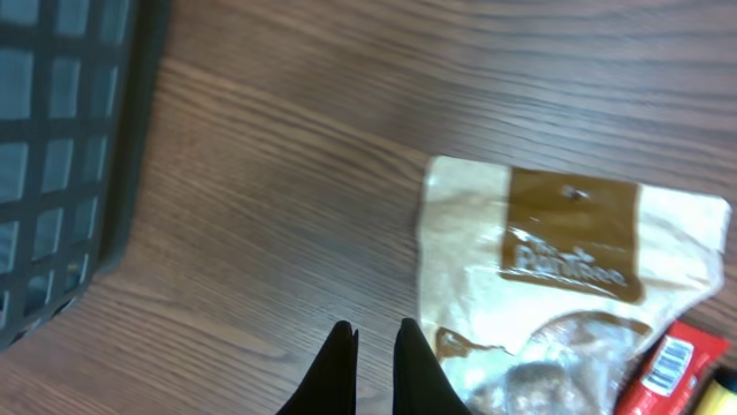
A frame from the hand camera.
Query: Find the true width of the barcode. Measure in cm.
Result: approximately 1.7 centimeters
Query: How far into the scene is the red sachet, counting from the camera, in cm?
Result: approximately 20.6 centimeters
